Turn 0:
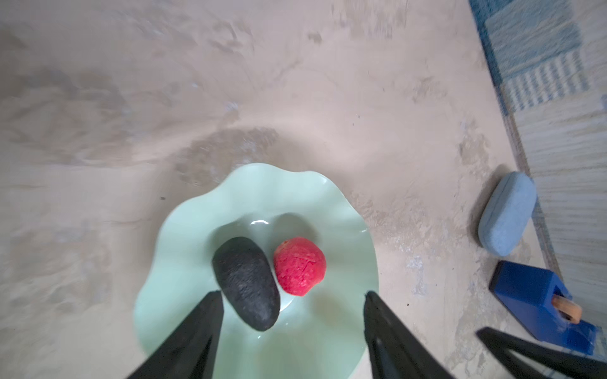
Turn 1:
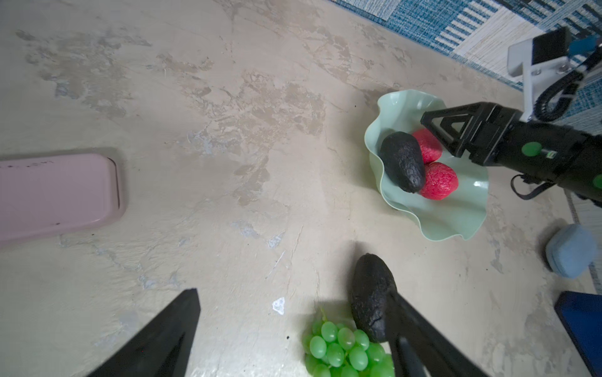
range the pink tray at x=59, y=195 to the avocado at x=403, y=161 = 41 centimeters
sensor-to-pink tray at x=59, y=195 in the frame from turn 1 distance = 19 centimeters
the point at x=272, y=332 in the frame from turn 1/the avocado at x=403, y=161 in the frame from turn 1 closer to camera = the point at x=272, y=332 in the frame from turn 1
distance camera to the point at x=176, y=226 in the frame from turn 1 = 24 centimeters
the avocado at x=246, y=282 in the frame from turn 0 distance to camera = 20 centimeters
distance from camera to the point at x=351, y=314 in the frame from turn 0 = 24 centimeters
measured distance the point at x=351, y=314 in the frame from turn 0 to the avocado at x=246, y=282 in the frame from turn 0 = 13 centimeters
